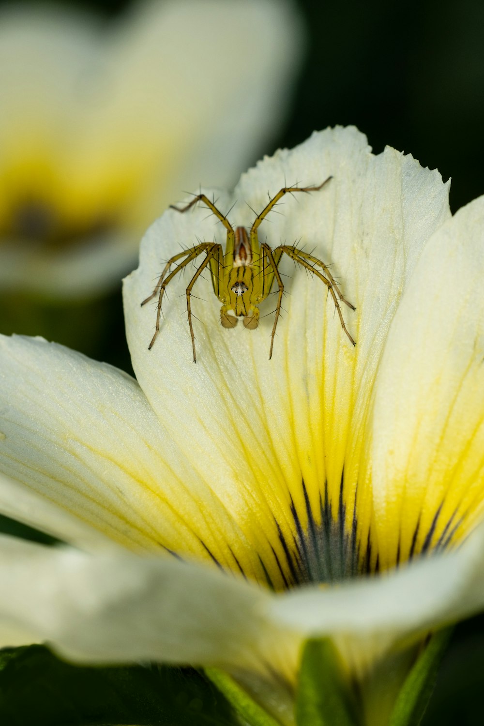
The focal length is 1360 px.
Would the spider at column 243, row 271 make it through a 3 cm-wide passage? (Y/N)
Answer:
Y.
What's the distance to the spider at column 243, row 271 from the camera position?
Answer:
I'd estimate 4.1 in.
